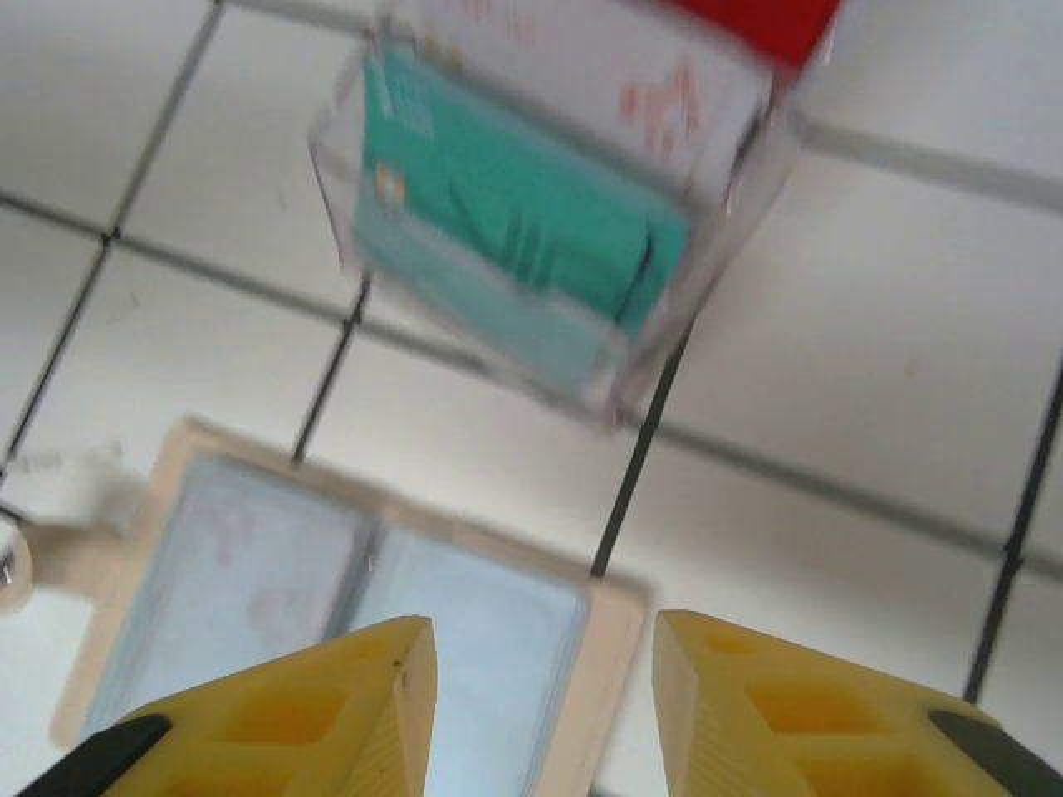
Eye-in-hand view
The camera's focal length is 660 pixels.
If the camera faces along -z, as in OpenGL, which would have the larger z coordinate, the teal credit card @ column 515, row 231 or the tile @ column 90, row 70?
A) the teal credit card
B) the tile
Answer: A
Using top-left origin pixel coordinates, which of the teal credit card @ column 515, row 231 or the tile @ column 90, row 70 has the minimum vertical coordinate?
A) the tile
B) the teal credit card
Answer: A
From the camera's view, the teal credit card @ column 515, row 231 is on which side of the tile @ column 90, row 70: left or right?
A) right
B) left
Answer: A
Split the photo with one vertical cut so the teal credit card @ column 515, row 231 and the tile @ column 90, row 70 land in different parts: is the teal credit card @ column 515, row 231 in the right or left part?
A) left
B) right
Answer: B
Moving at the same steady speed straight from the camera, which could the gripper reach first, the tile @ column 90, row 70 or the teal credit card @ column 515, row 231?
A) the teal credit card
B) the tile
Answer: A
